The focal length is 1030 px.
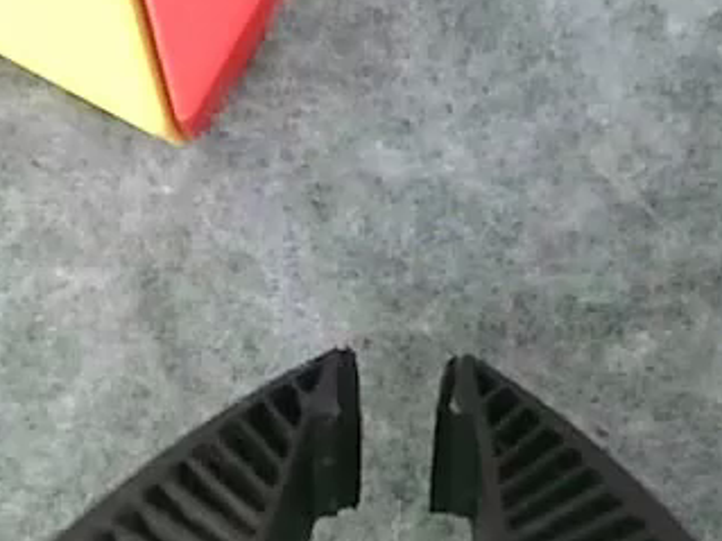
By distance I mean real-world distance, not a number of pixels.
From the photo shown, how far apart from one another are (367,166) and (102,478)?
0.054 meters

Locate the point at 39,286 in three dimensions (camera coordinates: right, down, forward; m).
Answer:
(-0.043, 0.002, 0.141)

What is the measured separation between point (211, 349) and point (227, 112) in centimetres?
3.2

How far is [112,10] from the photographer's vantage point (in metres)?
0.136

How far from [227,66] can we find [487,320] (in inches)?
1.89

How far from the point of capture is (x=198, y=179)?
140 mm

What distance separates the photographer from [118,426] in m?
0.139

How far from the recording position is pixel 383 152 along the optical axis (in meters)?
0.137

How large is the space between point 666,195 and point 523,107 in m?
0.022

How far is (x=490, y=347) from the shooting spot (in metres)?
0.135

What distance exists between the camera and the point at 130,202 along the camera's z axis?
0.460 ft

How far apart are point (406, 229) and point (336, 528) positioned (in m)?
0.040

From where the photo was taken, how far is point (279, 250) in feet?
0.452

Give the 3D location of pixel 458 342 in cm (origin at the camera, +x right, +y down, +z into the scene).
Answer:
(1.3, 1.0, 13.6)

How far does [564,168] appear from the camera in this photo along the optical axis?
13.5 cm

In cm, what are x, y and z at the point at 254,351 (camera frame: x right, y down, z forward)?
(-1.4, 1.1, 13.8)

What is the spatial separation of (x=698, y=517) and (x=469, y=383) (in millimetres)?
39

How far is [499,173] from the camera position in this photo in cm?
13.6
